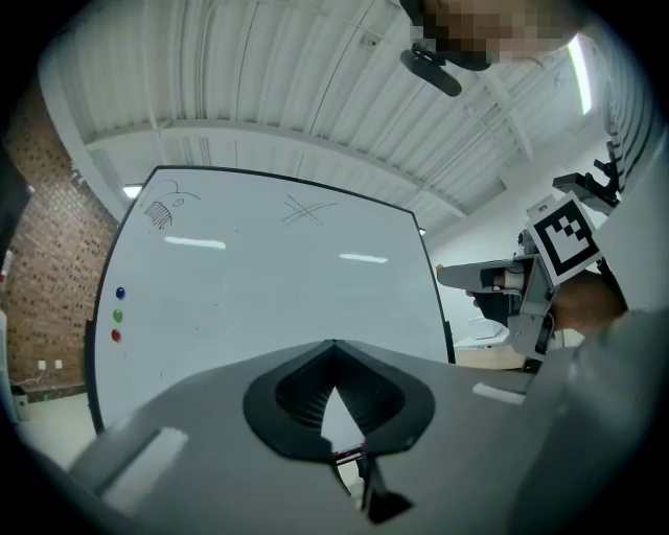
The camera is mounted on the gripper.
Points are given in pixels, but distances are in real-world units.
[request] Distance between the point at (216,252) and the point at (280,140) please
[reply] 144.0 cm
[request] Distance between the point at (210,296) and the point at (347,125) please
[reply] 190.1 cm
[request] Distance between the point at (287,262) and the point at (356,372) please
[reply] 38.0 cm
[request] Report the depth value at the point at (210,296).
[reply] 31.5 cm
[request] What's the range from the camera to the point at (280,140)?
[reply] 120.2 cm
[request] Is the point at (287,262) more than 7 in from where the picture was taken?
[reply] Yes
